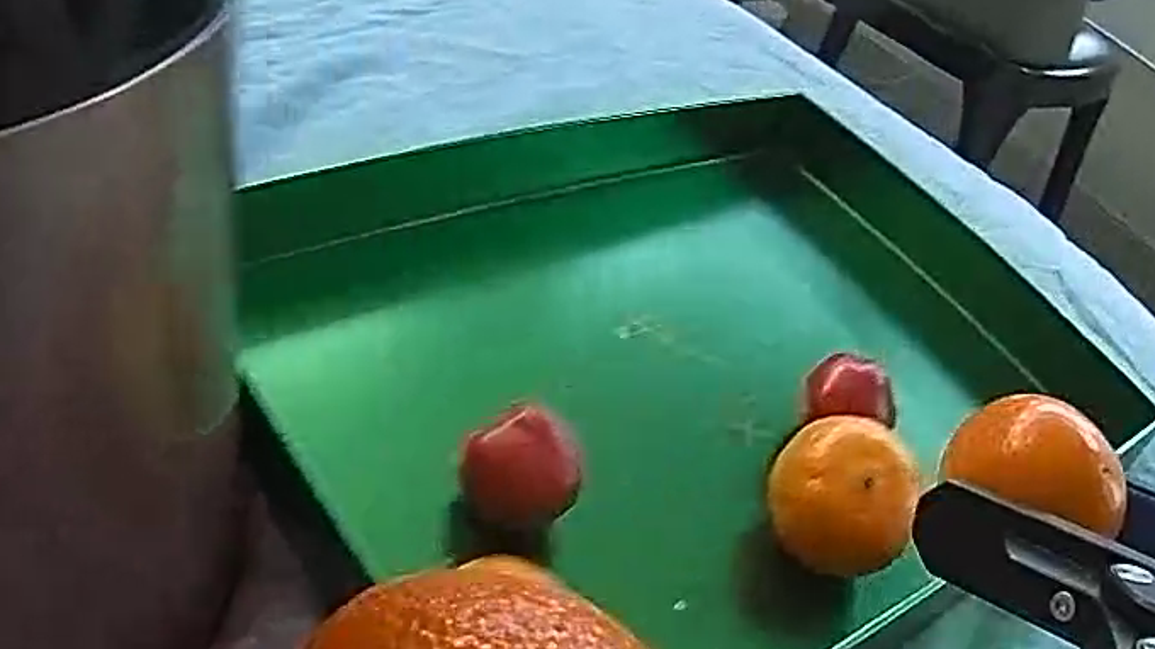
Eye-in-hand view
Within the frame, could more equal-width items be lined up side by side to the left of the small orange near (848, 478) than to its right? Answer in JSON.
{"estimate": "yes"}
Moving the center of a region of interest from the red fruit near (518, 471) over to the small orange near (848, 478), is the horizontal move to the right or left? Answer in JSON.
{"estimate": "right"}
